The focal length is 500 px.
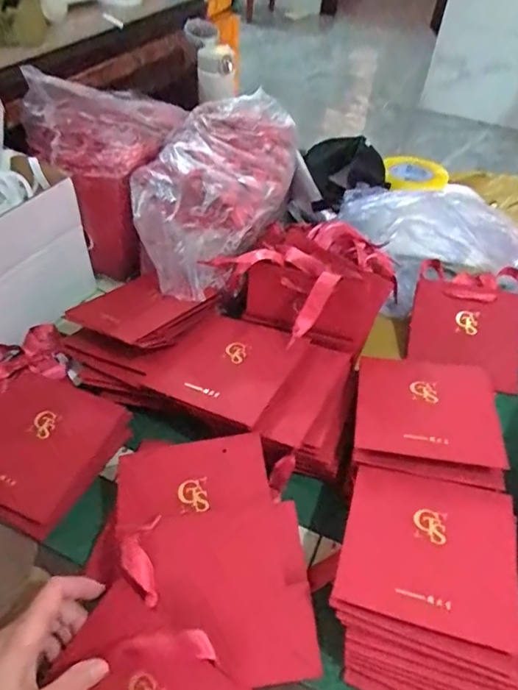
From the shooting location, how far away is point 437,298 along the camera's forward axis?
671 mm

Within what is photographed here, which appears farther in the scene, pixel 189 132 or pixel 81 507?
pixel 189 132

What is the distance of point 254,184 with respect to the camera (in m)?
0.621

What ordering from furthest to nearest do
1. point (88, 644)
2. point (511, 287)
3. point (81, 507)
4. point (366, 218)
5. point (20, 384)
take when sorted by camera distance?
point (366, 218), point (511, 287), point (20, 384), point (81, 507), point (88, 644)

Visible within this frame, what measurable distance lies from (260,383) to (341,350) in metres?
0.105

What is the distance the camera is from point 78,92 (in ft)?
2.061

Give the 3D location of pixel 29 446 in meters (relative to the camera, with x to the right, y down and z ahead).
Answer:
(-0.238, 0.105, 0.522)

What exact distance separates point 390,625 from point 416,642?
0.074ft

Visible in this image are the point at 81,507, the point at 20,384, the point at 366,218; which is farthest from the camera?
the point at 366,218

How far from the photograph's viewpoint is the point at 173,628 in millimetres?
397

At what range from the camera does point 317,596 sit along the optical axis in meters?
0.458

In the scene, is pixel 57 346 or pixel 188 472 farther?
pixel 57 346

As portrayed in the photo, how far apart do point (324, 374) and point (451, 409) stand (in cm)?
13.5

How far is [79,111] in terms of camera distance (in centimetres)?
63.1

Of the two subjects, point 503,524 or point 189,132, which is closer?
point 503,524

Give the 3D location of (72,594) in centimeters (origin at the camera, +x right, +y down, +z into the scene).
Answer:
(-15.1, 20.2, 40.5)

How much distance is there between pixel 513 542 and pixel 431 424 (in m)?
0.122

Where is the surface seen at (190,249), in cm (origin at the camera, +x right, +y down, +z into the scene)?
(-7.9, -11.0, 58.1)

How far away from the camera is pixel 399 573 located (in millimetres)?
410

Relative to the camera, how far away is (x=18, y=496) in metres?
0.497

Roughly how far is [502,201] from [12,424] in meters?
0.869

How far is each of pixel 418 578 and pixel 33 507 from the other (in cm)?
36.2

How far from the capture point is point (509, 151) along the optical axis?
2084 mm
